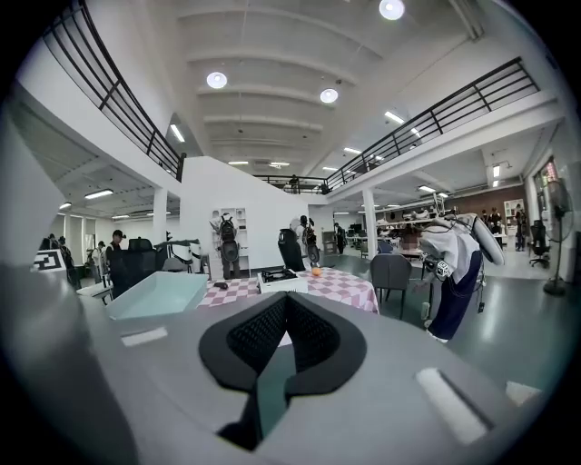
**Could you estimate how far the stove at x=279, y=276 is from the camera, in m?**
about 0.918 m

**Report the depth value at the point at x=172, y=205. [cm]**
about 464.2 cm

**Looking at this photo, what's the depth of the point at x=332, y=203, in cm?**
about 634.7 cm

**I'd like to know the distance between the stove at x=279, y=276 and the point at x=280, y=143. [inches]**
about 311.4 in

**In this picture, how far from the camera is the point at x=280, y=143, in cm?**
about 699.2 cm

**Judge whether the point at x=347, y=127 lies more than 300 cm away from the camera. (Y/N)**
Y

